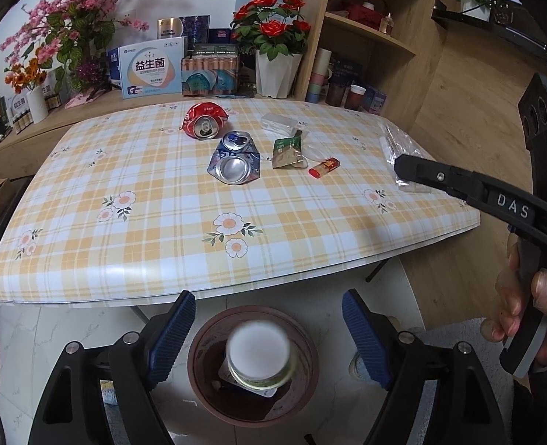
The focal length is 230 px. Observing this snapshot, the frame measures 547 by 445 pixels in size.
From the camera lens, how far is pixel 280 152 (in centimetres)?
40.6

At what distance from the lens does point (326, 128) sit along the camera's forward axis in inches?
22.41

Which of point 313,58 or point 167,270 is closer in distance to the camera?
point 167,270

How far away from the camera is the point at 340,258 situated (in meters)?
0.30

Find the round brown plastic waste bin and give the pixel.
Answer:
(210,391)

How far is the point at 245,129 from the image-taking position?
1.596 ft

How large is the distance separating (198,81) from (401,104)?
2.657 feet

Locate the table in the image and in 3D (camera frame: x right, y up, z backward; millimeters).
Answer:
(121, 192), at (-241, 50, -301)

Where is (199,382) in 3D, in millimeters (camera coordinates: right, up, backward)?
(-146, -316, -352)

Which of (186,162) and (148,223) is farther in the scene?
(186,162)

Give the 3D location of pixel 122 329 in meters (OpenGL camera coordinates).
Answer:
(-0.493, -0.346, -0.560)

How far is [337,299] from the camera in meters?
0.78

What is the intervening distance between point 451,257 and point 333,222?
2.226 ft

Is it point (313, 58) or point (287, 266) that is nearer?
point (287, 266)

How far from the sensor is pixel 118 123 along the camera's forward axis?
0.46 metres

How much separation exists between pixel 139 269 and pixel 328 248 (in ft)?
0.81

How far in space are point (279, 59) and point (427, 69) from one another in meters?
0.62

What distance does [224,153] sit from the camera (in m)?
0.39

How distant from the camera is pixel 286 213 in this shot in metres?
0.33
